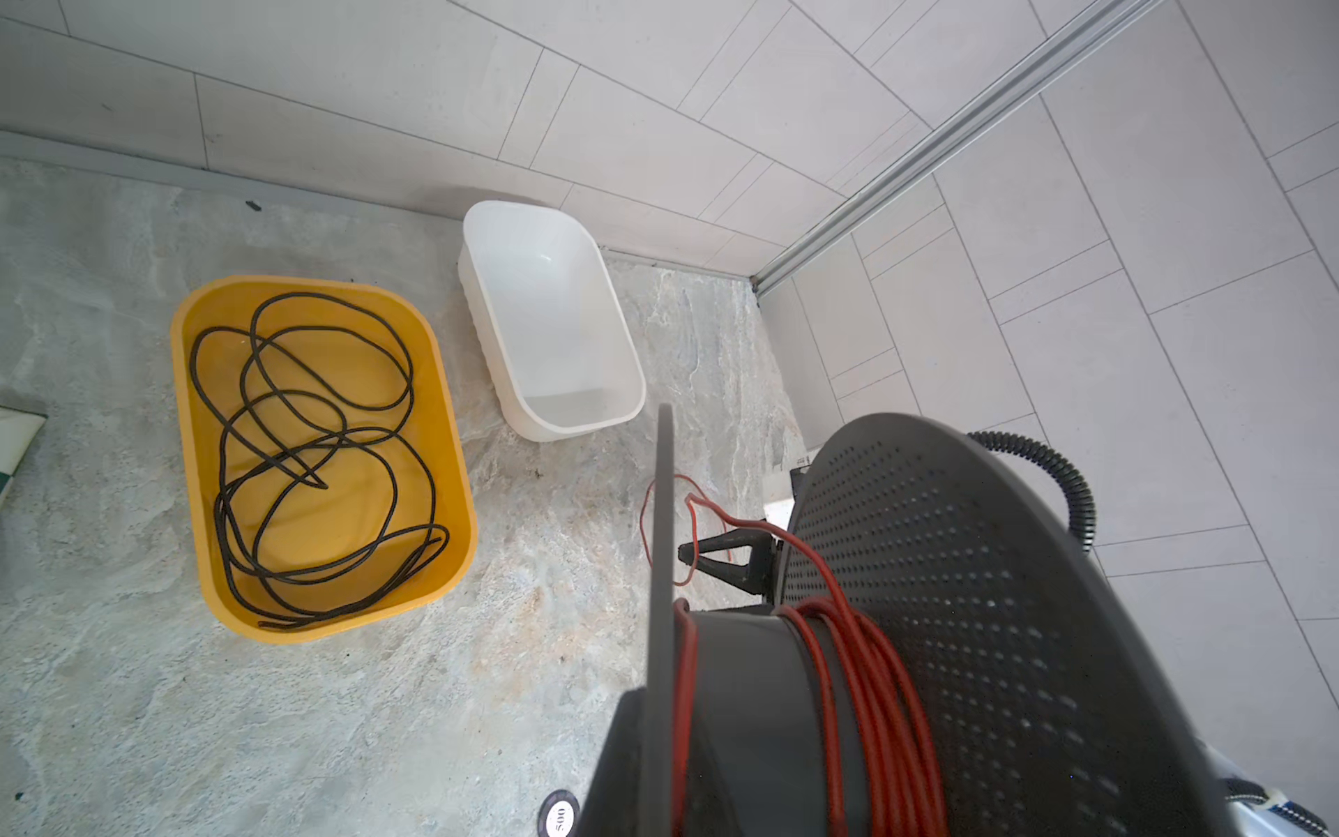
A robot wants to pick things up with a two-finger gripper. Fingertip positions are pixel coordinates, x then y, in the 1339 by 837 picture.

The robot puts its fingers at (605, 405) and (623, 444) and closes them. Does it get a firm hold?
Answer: Yes

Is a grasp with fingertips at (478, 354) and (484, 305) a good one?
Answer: No

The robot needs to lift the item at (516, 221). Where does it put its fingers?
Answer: [[455, 331], [506, 326]]

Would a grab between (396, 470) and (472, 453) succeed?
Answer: Yes

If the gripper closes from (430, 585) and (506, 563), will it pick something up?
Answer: No

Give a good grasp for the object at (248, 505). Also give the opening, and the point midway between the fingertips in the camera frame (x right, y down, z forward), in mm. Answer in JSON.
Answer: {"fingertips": [[154, 512], [324, 494]], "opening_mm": 88, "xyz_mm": [-274, 36, 320]}

